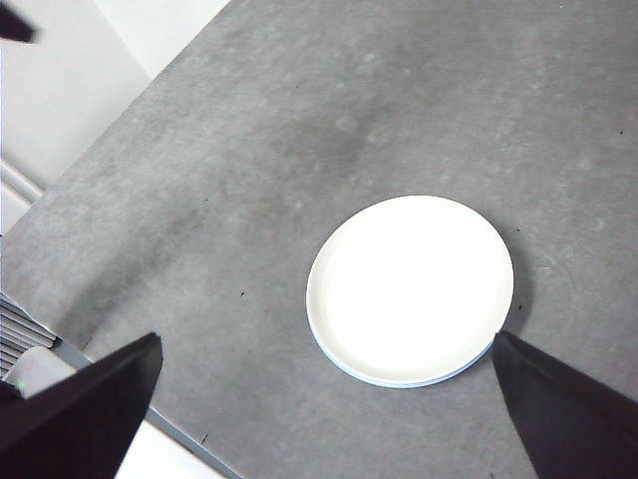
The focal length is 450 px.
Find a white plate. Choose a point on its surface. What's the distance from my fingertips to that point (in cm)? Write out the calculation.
Where the fingertips would meet: pixel (330, 346), depth: about 12.3 cm
White plate: pixel (411, 283), depth: about 45.9 cm
Forward = object depth - fingertip depth = 45.9 - 12.3 = 33.6 cm
Right of the fingertips: about 8.5 cm
Down from the fingertips: about 1.7 cm
Total distance = sqrt(forward^2 + right^2 + down^2) = sqrt(33.6^2 + 8.5^2 + 1.7^2) = 34.7 cm
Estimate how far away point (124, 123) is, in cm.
81.2
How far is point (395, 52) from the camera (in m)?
0.675
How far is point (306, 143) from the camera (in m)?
0.628
